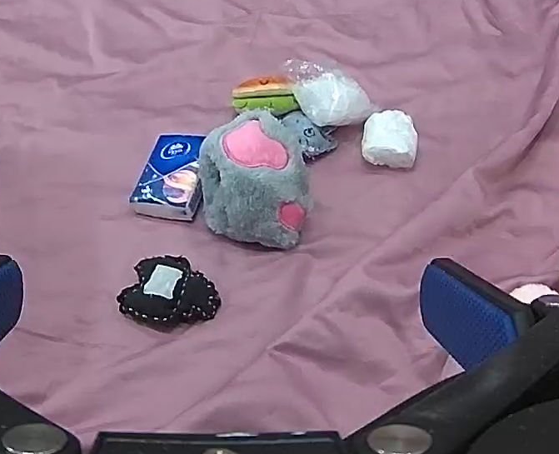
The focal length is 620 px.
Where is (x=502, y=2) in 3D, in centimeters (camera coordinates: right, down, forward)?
(25.4, -23.9, 62.8)

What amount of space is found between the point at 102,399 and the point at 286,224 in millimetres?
178

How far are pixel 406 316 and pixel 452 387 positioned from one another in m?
0.36

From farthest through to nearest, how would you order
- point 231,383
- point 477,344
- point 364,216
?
1. point 364,216
2. point 231,383
3. point 477,344

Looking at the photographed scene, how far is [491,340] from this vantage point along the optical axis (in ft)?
0.35

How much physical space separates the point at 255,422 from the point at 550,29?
1.615 feet

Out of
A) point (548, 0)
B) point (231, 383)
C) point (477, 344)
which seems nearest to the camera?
point (477, 344)

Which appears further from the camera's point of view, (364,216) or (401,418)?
(364,216)

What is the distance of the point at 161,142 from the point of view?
519mm

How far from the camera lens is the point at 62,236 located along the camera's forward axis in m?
0.49

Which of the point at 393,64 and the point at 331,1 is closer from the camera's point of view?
the point at 393,64

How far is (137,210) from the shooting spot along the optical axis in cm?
49.4

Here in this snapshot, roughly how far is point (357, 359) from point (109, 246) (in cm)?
21.2

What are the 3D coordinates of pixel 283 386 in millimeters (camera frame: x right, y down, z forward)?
(4, 104, 397)

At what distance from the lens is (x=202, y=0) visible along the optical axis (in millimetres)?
658

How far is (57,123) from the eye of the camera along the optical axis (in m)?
0.56

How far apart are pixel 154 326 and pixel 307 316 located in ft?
0.36

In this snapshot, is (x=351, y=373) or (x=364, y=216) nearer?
(x=351, y=373)

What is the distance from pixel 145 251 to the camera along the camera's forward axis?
477 mm

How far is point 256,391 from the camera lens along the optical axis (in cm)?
39.1

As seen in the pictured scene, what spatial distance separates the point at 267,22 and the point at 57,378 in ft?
1.37

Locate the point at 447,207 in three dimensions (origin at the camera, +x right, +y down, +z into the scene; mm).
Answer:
(126, -12, 457)

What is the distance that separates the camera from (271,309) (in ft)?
1.43
